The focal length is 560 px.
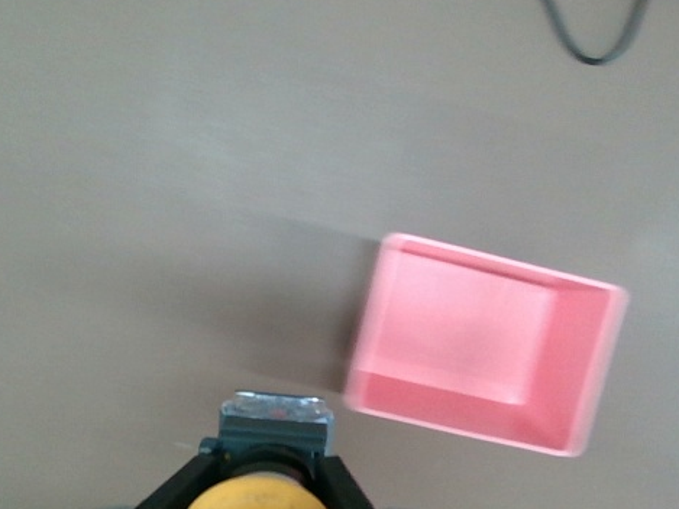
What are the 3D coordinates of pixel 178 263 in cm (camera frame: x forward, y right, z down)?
(38.3, -11.1, 0.7)

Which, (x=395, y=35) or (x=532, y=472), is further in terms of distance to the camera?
(x=532, y=472)

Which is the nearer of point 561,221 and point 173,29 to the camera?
point 173,29

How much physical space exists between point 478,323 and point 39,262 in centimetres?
31.0

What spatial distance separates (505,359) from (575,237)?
0.099m

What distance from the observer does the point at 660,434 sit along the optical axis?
42.3cm

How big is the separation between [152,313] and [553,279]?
0.275 meters

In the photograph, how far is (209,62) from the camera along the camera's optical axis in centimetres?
37.7

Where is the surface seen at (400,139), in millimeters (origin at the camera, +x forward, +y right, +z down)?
(392, 41, -79)

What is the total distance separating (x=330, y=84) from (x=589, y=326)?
0.235m

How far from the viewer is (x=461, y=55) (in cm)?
39.2

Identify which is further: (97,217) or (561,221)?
(561,221)

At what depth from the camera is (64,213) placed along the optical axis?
1.227ft

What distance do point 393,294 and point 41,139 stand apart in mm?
263

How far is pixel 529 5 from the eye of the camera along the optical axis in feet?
1.296

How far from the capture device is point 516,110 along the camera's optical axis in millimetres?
398

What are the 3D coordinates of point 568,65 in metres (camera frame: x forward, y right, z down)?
(0.400, 0.157, -0.130)

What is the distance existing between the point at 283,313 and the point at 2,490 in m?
0.241

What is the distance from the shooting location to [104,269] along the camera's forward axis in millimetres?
379

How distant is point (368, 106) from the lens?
1.275ft

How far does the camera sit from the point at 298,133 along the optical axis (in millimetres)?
386
